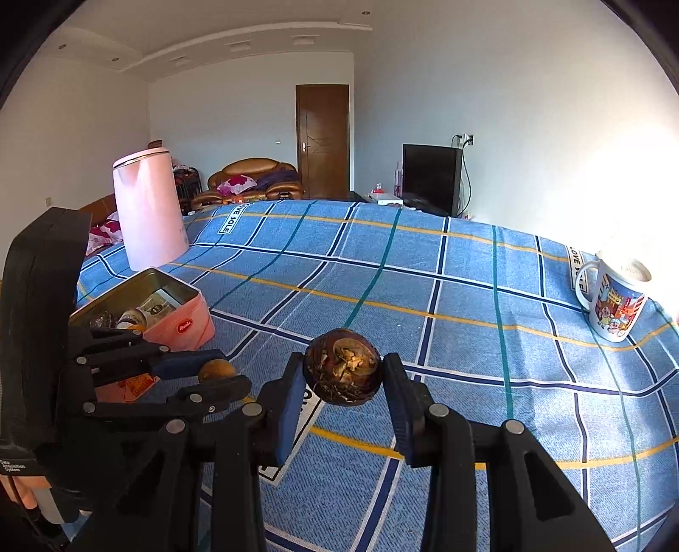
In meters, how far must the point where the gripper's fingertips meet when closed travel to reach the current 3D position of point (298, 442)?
0.069

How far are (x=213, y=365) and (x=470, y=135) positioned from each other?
1788 mm

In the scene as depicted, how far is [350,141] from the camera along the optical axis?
12.786 feet

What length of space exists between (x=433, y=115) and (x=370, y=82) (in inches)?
72.29

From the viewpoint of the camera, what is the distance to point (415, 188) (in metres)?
1.832

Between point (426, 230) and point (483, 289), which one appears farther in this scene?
point (426, 230)

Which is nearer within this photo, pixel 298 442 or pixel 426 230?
pixel 298 442

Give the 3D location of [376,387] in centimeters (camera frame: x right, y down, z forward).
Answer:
(1.5, 4.1, 10.7)

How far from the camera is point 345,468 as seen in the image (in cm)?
13.3

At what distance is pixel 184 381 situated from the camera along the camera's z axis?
7.22 inches

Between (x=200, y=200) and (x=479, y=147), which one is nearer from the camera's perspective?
(x=479, y=147)

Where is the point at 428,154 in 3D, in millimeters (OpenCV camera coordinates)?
(590, -950, 1545)

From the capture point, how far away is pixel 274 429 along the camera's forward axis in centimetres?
7.1

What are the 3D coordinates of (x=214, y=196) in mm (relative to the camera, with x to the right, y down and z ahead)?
(-1700, -1271, 3000)

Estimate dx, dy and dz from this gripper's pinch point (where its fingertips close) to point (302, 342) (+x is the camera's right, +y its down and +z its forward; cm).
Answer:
(-3.7, 0.9, 10.1)

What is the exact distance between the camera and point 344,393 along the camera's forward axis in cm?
10.1

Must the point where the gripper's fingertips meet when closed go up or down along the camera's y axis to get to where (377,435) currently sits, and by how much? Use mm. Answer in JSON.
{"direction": "down", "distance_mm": 57}

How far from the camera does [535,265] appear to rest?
0.297 meters

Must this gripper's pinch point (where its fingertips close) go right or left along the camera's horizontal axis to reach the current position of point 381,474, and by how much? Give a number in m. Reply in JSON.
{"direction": "right", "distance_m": 0.022}

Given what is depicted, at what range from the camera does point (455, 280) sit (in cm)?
31.4

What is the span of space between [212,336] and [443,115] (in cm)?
203.3

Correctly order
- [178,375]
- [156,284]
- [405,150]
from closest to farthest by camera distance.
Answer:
[178,375] < [156,284] < [405,150]

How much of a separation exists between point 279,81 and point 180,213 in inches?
166.08

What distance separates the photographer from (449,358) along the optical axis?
8.20 inches

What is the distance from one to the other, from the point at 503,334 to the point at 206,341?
0.298 meters

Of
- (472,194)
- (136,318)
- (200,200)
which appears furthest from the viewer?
(200,200)

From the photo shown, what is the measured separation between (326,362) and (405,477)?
0.311 feet
